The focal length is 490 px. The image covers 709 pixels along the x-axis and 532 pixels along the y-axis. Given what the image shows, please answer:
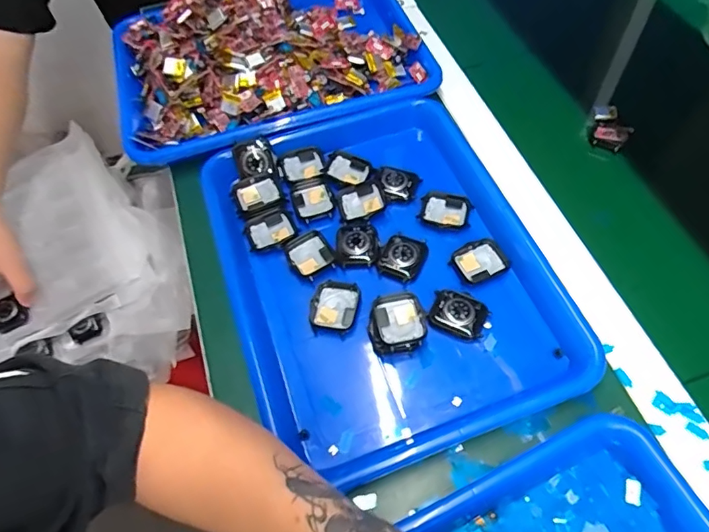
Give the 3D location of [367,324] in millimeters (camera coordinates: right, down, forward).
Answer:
(12, 47, 395)

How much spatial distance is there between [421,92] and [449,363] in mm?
290

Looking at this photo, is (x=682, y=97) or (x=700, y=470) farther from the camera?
(x=682, y=97)

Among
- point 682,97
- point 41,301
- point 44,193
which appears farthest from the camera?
point 682,97

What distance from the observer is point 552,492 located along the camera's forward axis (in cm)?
32.3

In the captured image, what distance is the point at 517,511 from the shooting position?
12.56 inches

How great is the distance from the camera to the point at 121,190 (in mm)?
737

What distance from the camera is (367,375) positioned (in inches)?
14.89

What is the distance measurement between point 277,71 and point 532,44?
0.570 m

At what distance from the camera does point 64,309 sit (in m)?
0.618

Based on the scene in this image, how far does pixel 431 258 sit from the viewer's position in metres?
0.428

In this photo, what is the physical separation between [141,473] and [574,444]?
27.9 cm

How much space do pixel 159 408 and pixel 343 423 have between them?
0.127 meters

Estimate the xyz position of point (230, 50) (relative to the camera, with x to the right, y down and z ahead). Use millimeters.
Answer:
(-123, -217, 518)

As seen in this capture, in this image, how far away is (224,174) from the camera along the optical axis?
1.579 ft

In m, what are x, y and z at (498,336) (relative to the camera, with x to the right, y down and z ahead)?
(0.116, 0.056, 0.387)

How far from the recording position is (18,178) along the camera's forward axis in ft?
2.453

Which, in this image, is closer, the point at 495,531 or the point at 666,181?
the point at 495,531

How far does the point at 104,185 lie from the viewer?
0.738 meters

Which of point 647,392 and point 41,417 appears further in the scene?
point 647,392

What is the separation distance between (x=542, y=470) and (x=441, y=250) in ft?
0.639

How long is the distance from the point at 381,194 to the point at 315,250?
0.271ft

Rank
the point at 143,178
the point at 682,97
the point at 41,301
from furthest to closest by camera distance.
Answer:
the point at 682,97
the point at 143,178
the point at 41,301
